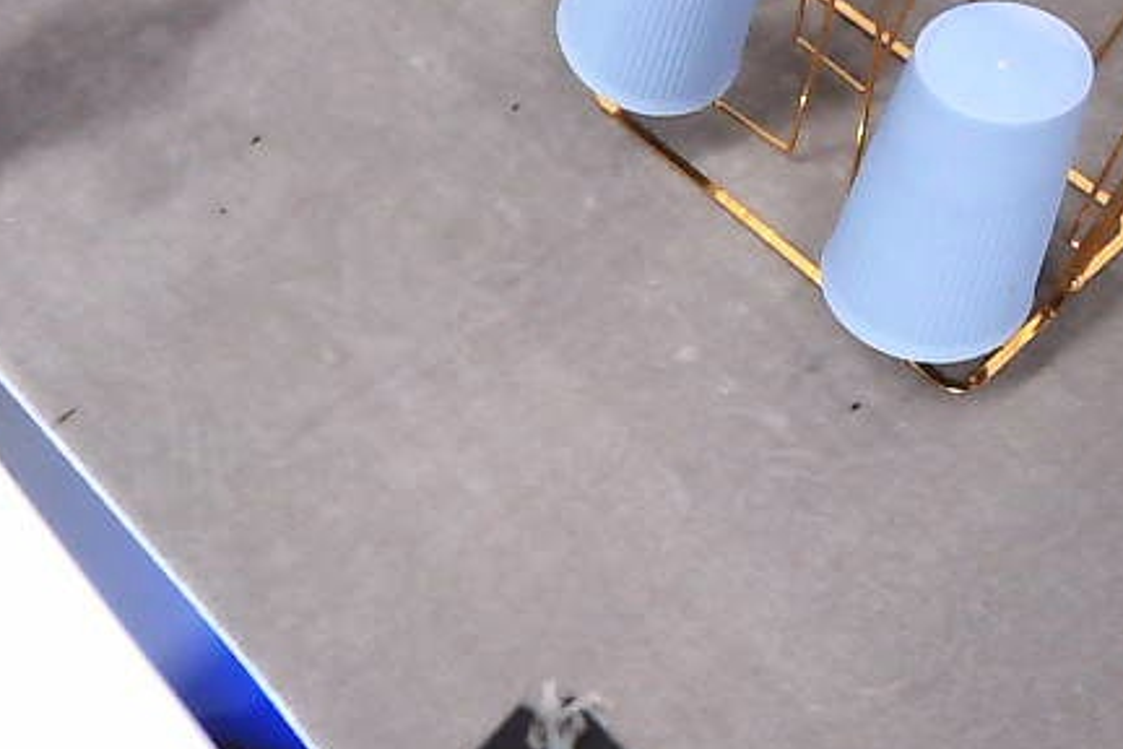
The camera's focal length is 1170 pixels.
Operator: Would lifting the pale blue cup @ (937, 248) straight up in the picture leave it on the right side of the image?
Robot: Yes
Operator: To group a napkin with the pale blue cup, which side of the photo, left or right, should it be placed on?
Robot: Right
